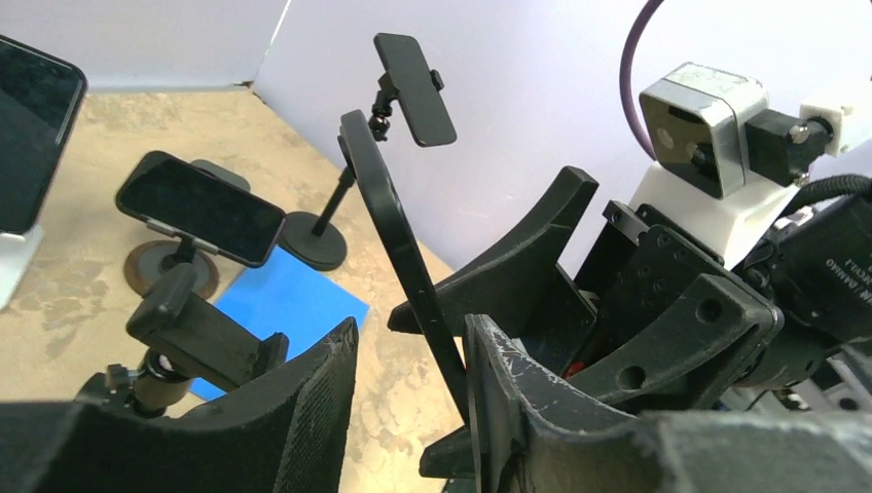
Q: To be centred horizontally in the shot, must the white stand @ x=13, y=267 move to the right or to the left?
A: right
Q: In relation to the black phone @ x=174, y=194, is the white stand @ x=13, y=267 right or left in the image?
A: left
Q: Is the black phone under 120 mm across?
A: yes
